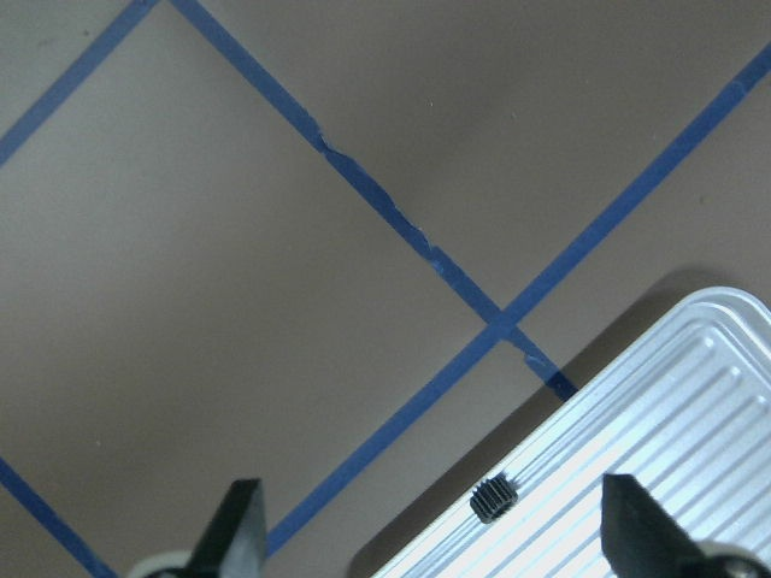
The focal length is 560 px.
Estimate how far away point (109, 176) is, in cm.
28.3
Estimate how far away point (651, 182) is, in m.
0.27
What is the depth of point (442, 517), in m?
0.27
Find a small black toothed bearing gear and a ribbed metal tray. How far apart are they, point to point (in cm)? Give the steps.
Small black toothed bearing gear: pixel (494, 496), depth ~ 26.5 cm
Ribbed metal tray: pixel (676, 416), depth ~ 27.6 cm
Gap in the image plane ~ 9.9 cm
Depth gap = 27.6 - 26.5 = 1.1 cm
Distance = sqrt(gap in the image plane**2 + depth gap**2) = sqrt(9.9**2 + 1.1**2) = 10.0 cm
